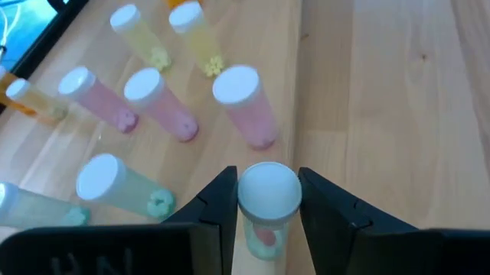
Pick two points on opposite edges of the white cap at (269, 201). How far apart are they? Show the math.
True span ~ 2.6 cm
Endpoints: (269, 162), (269, 224)
Span in pixels = 224 - 162 = 62 px
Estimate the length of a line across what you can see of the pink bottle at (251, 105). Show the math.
True span ~ 2.5 cm
Endpoints: (231, 120), (265, 95)
Span in pixels = sqrt((265 - 231)**2 + (120 - 95)**2) = 42 px
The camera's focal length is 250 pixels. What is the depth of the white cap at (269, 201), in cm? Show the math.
Depth = focal length * true span / span in pixels = 250 * 2.6 / 62 = 10.5 cm
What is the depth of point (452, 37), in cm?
23.6
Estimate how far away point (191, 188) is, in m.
0.185
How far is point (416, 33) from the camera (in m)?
0.250
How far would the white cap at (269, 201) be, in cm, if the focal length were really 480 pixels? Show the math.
Depth = focal length * true span / span in pixels = 480 * 2.6 / 62 = 20.1 cm
